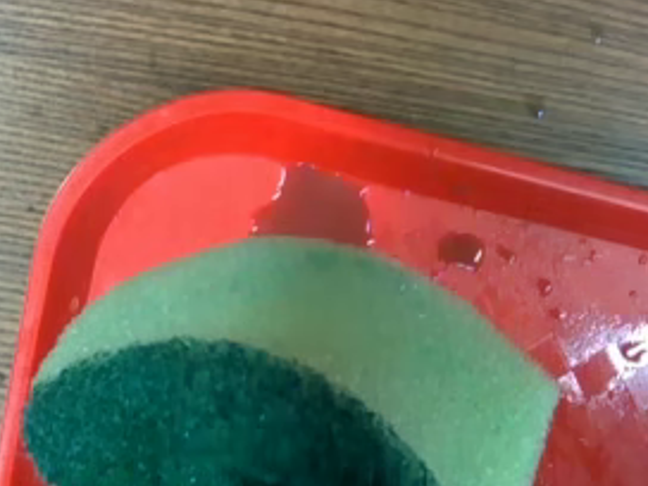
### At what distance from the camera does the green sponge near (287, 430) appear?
7.0 centimetres

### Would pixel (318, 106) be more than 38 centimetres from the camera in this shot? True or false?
false

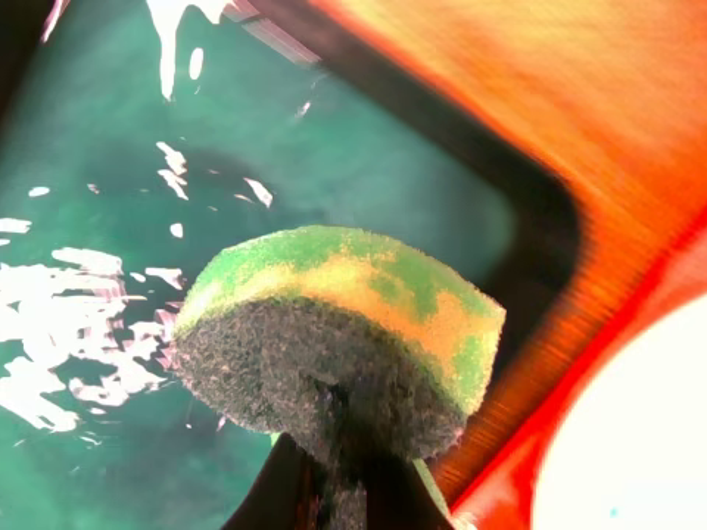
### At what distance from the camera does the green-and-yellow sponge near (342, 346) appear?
7.0 centimetres

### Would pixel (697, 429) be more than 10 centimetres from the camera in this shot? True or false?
true

